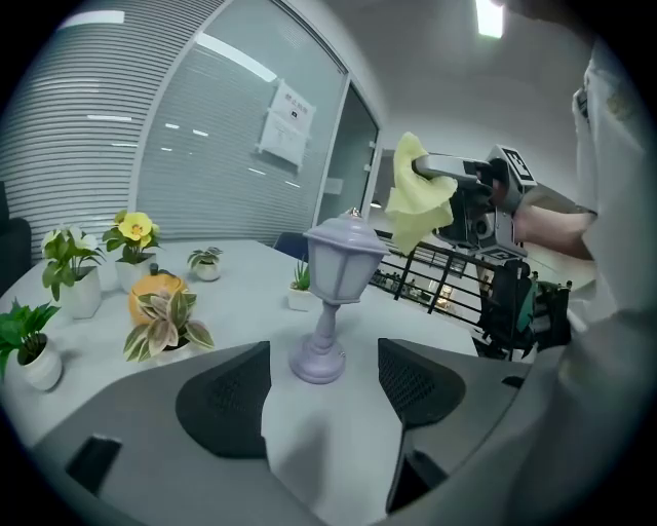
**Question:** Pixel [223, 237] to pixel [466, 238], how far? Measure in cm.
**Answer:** about 90.7 cm

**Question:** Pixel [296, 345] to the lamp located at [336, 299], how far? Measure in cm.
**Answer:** about 10.3 cm

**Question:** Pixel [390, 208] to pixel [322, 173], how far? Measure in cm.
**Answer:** about 116.8 cm

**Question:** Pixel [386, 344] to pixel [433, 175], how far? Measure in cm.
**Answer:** about 18.9 cm

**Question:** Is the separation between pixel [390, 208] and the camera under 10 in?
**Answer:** yes

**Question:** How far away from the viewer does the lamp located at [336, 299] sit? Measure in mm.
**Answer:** about 134 mm

